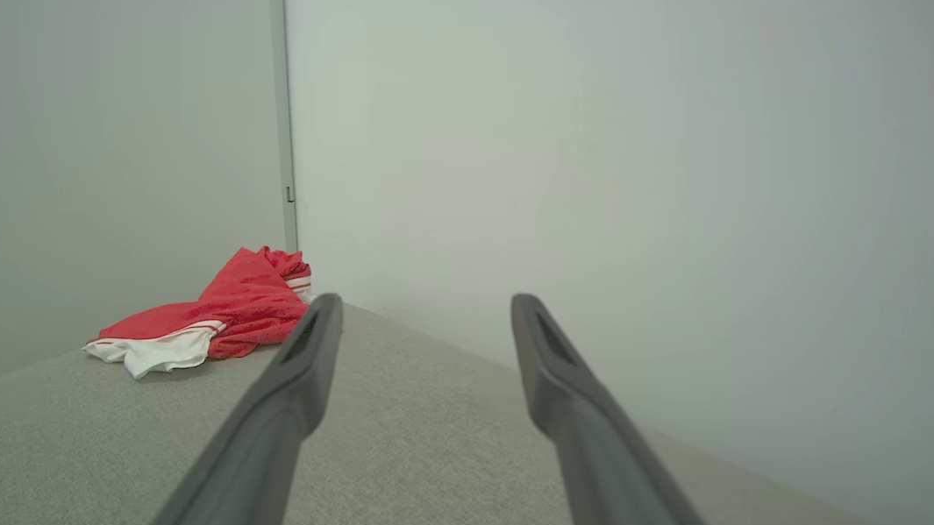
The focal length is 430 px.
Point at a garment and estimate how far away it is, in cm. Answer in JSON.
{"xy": [245, 313], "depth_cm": 48.9}
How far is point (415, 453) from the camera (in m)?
0.34
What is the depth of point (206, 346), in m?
0.45
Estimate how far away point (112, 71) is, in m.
0.68
